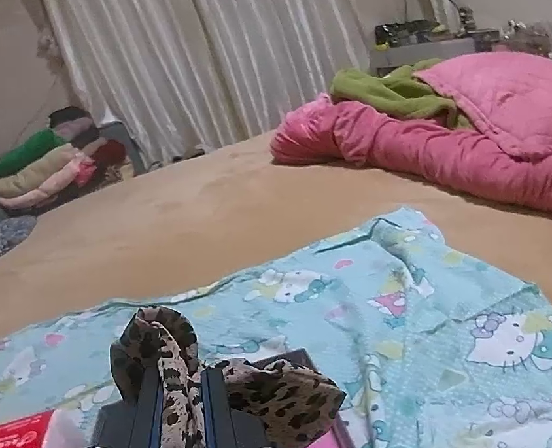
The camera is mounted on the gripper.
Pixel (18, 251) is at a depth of 1182 millimeters.
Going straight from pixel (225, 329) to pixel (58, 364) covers 268 millimeters.
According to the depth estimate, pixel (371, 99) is 1012 millimeters from the camera.
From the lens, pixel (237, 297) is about 584 millimeters away.
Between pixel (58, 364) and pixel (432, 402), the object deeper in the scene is pixel (58, 364).
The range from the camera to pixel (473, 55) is 992 millimeters.
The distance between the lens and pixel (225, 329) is 517 millimeters.
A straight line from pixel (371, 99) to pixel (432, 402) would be 850 millimeters long.
